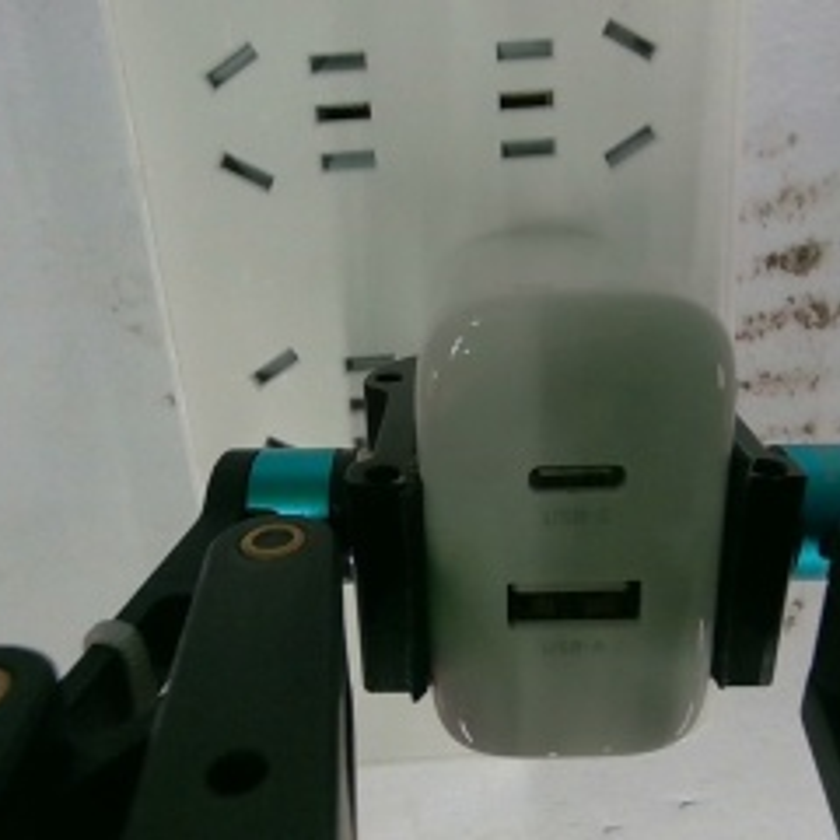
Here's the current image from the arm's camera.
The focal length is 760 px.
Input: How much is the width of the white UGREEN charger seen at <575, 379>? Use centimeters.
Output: I'd say 3.2 cm.
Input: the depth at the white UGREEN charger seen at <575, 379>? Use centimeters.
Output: It's roughly 7.8 cm from the lens.
